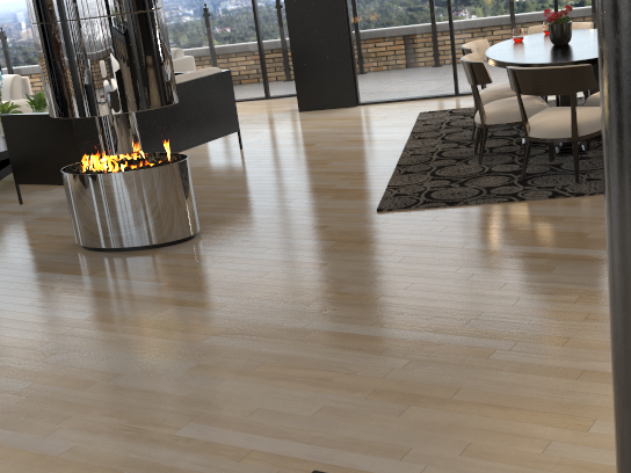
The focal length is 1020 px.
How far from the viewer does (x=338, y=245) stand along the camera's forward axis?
622cm

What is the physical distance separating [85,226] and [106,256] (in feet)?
0.89

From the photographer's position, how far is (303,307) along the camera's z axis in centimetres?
522

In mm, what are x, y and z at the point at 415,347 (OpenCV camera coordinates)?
(446, 493, 4525)

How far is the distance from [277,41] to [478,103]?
5.39 metres

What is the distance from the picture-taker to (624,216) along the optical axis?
6.78 feet

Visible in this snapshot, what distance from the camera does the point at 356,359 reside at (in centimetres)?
448

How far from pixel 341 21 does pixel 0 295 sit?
600 centimetres

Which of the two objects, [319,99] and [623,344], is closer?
[623,344]

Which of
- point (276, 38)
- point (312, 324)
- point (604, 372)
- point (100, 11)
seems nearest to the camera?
point (604, 372)

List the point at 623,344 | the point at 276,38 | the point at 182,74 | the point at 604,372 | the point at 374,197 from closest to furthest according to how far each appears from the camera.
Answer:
the point at 623,344, the point at 604,372, the point at 374,197, the point at 182,74, the point at 276,38

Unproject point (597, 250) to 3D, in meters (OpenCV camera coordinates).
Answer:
(1.52, 0.08, 5.48)

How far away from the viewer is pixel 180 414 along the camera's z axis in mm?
4168

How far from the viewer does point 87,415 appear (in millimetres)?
4277

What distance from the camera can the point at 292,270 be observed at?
584cm

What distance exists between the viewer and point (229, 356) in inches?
185

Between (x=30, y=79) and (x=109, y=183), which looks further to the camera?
(x=30, y=79)

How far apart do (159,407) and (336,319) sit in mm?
1094

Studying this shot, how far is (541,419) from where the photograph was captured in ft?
12.2

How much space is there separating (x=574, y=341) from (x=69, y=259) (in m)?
3.60

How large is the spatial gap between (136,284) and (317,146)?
3.71 metres

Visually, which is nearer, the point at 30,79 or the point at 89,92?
the point at 89,92
